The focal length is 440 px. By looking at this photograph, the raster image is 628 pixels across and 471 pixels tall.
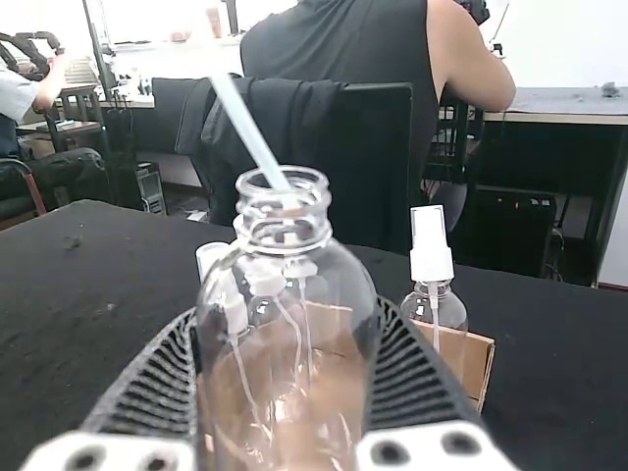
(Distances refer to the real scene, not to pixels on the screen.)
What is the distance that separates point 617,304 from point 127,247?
529mm

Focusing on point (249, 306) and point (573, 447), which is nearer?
point (249, 306)

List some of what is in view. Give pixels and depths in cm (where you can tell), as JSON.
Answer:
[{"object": "box", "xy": [475, 360], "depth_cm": 28.7}, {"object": "clear bottle", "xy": [286, 343]}, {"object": "slanted dip tube", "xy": [246, 122]}]

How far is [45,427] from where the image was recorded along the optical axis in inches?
12.55

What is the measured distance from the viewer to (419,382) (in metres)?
0.093

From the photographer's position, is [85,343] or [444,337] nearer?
[444,337]

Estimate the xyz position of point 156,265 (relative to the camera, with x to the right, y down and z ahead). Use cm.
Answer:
(-17.4, 3.9, 52.0)

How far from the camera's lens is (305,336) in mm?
104

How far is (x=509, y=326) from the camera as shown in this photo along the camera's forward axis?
366 mm

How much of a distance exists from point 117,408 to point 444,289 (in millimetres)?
204

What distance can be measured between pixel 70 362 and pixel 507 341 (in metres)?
0.361

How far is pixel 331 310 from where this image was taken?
10.4 cm

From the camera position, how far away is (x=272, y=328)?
0.338ft

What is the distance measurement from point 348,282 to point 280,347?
0.073 ft

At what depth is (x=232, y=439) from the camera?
0.110 m

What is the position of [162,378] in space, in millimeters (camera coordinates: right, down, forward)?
(-31, 32, 97)

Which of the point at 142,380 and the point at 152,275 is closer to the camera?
the point at 142,380

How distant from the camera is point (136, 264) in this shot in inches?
20.77
